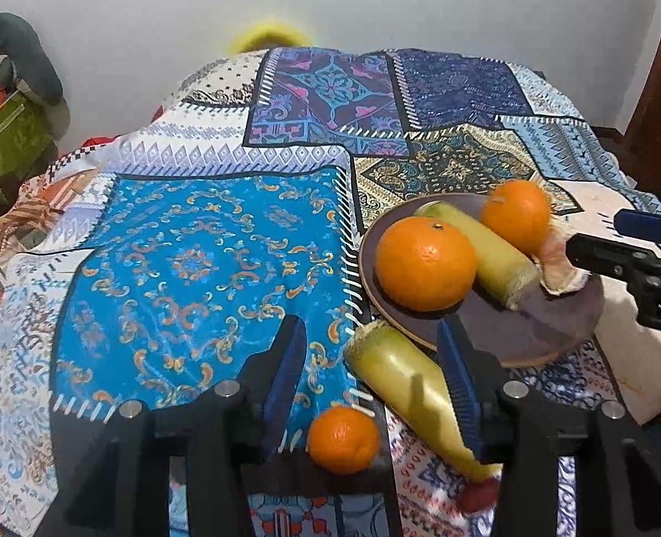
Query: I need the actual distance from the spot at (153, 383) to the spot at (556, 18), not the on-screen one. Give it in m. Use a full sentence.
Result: The 3D distance between the spot at (153, 383) and the spot at (556, 18) comes to 1.774 m.
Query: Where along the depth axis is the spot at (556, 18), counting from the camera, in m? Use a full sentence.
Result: The camera is separated from the spot at (556, 18) by 0.951 m.
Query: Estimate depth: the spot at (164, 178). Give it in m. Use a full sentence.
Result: The spot at (164, 178) is at a depth of 0.322 m.
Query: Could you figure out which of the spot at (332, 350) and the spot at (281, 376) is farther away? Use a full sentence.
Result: Of the spot at (332, 350) and the spot at (281, 376), the more distant from the viewpoint is the spot at (332, 350).
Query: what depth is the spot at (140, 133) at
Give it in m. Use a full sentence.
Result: Measured from the camera, the spot at (140, 133) is 0.331 m away.
